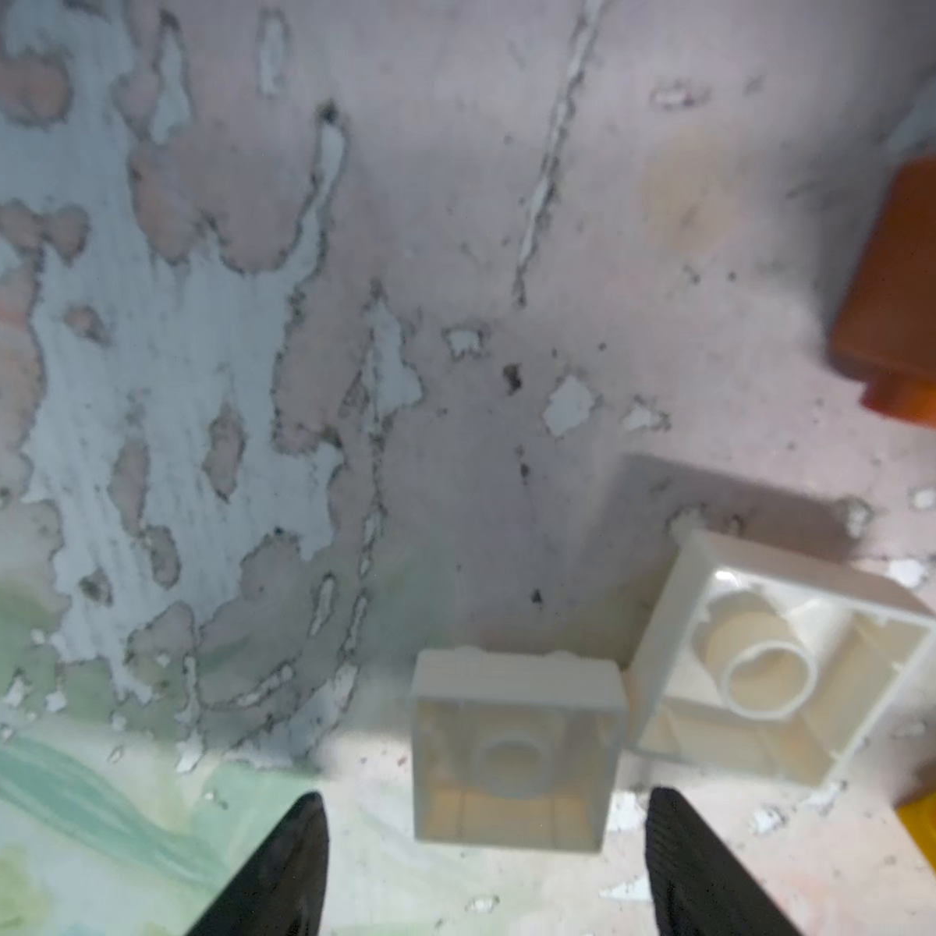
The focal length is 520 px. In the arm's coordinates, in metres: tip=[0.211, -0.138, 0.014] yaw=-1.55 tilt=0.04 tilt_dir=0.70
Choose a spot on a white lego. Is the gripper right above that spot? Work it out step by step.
White lego: at (782, 645)
Spot straight below the gripper: (482, 810)
Offset right in the image ≈ 0.042 m
Offset up in the image ≈ 0.038 m
Image right, in the arm's axes = (cos(yaw), sin(yaw)) = (cos(-1.55), sin(-1.55)) = (0.021, -1.000)
Image up, in the arm's axes = (-sin(yaw), cos(yaw)) = (1.000, 0.021)
Move = offset right × image right + offset up × image up = 0.042 × (0.021, -1.000) + 0.038 × (1.000, 0.021) = (0.039, -0.041) m
New position = tip + move = (0.211, -0.138) + (0.039, -0.041) = (0.250, -0.179) m
Length of the move = √(0.039² + (-0.041)²) = 0.057 m
Lined up (within 0.02 m)? 0.057 ≥ 0.02, so no
